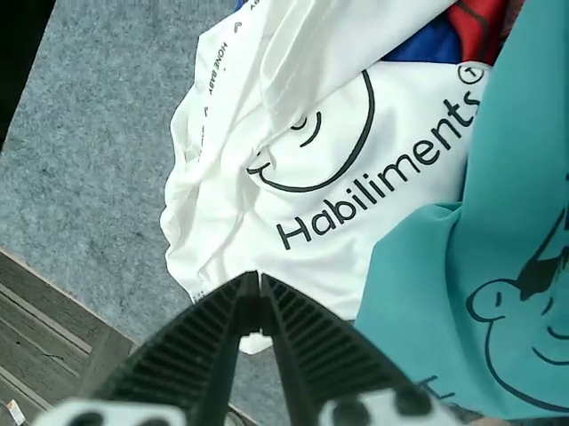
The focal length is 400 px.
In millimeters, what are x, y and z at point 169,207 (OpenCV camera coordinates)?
(-73, -4, 257)

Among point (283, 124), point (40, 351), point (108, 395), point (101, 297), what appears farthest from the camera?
point (40, 351)

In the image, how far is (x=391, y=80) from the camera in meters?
0.198

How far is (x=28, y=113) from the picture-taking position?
346 millimetres

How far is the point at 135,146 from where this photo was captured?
0.317 meters

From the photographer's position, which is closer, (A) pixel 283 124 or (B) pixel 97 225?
(A) pixel 283 124

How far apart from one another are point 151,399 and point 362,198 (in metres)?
0.160

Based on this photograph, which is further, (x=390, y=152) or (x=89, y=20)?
(x=89, y=20)

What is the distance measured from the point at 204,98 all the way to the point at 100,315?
0.688ft

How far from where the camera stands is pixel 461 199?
0.671 ft

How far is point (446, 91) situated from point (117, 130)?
24.6 cm

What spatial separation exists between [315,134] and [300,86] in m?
0.026

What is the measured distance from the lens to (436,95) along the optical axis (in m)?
0.194

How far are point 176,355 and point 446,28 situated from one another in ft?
0.648

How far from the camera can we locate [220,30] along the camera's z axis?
199mm

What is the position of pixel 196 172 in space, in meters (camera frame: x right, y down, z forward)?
(-0.051, -0.024, 0.234)

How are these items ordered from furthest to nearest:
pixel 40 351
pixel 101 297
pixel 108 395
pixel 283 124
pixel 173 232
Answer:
pixel 40 351, pixel 101 297, pixel 173 232, pixel 283 124, pixel 108 395

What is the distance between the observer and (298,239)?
0.236 m

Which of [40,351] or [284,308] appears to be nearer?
[284,308]

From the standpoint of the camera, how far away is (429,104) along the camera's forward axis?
195 millimetres

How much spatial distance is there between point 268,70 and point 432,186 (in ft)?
0.325

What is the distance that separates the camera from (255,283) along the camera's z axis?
12.6 centimetres

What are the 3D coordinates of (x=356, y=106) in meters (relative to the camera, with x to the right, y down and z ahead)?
(0.036, -0.053, 0.199)
